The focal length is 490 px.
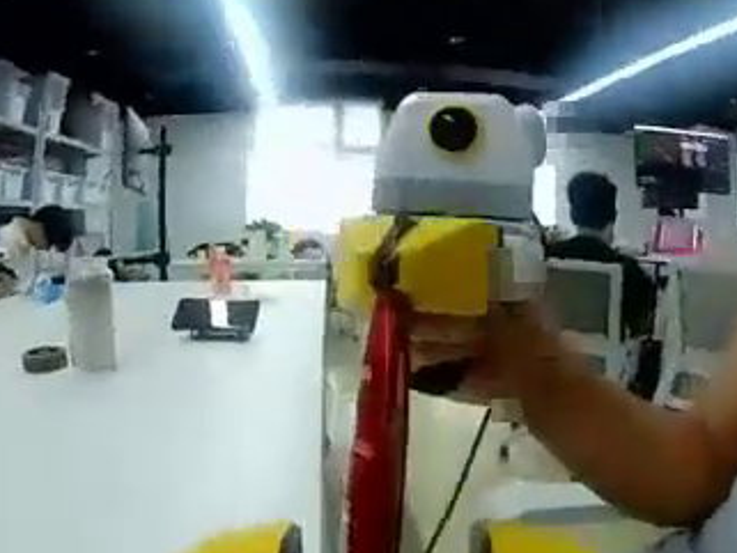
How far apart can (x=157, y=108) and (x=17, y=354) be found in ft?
16.712

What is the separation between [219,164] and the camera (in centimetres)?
508.3

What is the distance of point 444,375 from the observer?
0.251m

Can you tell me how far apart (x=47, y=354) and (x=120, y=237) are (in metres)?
4.441

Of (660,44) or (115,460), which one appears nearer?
(115,460)

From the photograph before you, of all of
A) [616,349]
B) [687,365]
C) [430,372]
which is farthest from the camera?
[616,349]

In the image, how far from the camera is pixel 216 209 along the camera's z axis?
504.8 cm

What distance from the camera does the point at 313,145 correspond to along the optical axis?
16.847ft

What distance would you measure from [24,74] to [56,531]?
4146mm

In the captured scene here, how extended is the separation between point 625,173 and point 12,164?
6139 mm

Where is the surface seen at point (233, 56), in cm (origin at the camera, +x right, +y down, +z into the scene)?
(-127.0, -203.5, 403.4)

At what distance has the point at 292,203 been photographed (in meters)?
5.116

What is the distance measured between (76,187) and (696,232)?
4.854 meters

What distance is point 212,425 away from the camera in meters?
0.467

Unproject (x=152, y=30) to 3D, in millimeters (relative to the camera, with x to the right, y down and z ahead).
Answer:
(-1778, -2005, 3302)

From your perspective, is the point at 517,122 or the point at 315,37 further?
the point at 315,37

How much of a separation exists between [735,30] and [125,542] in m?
4.327

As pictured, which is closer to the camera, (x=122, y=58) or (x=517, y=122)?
(x=517, y=122)

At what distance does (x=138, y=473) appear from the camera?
0.351 m

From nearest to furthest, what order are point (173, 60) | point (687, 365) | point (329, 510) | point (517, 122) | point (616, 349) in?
1. point (517, 122)
2. point (329, 510)
3. point (687, 365)
4. point (616, 349)
5. point (173, 60)

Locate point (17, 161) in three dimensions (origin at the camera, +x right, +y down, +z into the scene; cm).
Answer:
(-277.6, -93.7, 300.2)

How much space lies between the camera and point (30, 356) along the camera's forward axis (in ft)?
2.005

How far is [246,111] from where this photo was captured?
511.3 cm
